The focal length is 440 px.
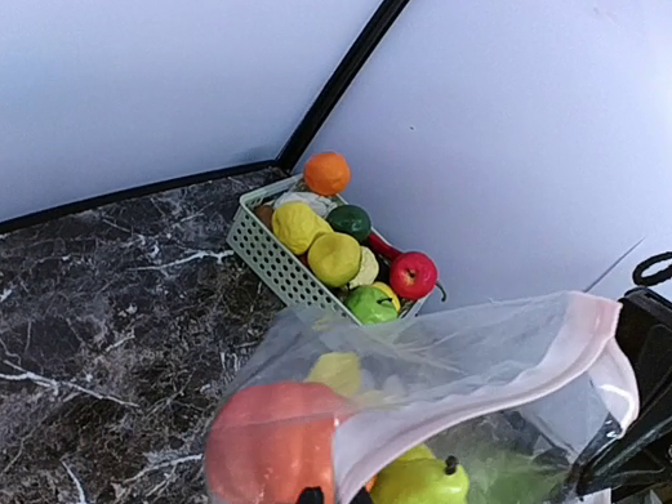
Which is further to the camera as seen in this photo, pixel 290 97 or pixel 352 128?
pixel 352 128

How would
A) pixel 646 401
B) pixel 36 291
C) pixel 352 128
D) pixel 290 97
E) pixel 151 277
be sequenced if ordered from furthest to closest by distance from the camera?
pixel 352 128 → pixel 290 97 → pixel 151 277 → pixel 36 291 → pixel 646 401

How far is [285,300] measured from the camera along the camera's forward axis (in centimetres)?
64.1

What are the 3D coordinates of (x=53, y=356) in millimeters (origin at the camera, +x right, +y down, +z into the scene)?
(-302, 110, 398)

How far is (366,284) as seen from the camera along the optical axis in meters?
0.635

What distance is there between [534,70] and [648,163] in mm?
240

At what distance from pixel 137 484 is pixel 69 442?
80 millimetres

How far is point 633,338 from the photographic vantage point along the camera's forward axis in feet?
0.570

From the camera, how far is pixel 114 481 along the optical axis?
0.353 m

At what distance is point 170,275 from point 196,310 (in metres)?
0.061

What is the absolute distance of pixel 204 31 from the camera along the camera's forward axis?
0.511 m

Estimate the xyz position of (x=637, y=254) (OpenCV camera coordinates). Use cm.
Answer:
(50.6, 0.0, 62.4)

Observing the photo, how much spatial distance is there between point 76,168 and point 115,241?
116mm

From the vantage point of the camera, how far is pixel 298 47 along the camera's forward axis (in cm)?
68.2

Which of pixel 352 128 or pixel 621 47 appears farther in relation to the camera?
pixel 352 128

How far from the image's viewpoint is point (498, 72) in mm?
679

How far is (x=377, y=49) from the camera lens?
2.581 ft

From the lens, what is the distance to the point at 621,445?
12.8cm

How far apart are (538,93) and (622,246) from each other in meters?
0.291

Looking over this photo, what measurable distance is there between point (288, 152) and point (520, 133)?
0.478m

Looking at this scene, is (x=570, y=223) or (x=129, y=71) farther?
(x=570, y=223)

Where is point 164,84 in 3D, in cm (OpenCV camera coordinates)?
(-22.8, -22.7, 53.5)

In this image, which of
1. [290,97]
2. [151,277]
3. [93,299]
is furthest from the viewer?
[290,97]
